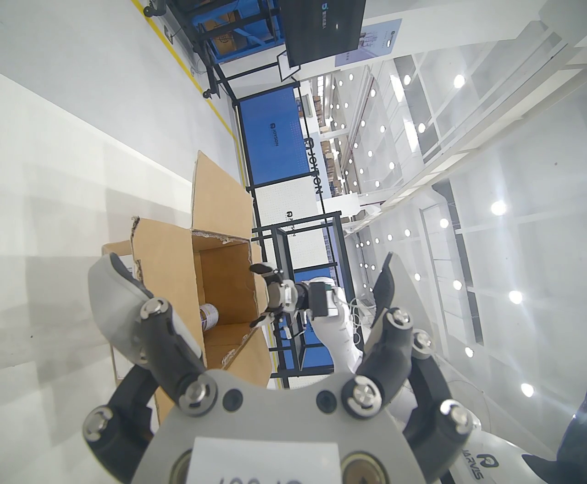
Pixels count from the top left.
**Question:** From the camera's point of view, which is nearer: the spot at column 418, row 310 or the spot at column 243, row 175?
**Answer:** The spot at column 418, row 310

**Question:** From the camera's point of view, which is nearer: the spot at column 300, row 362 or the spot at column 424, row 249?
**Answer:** The spot at column 300, row 362

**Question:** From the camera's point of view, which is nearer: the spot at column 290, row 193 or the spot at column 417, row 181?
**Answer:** The spot at column 290, row 193

